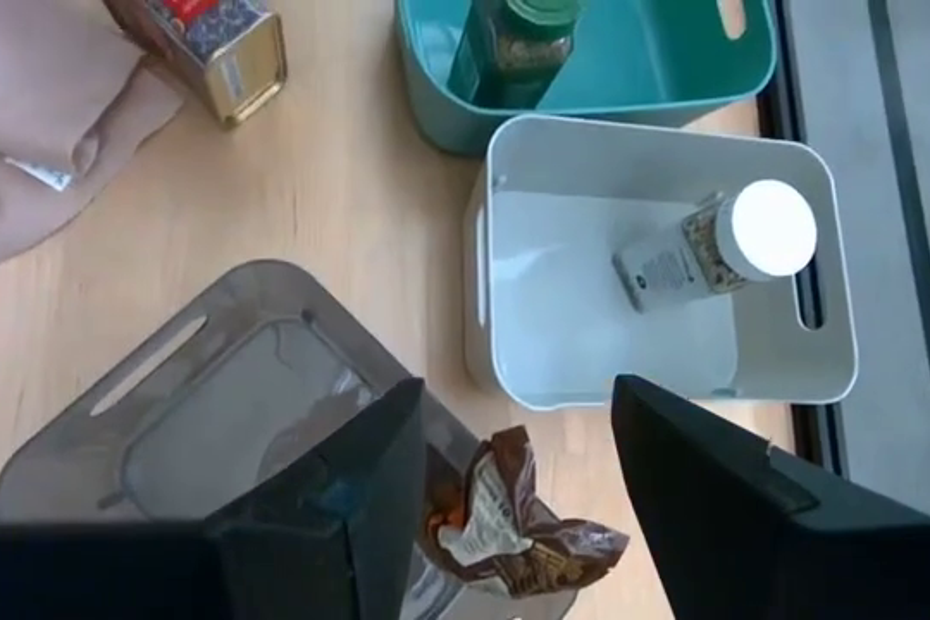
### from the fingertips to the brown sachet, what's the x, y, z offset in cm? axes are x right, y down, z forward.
(0.8, 7.0, 11.8)

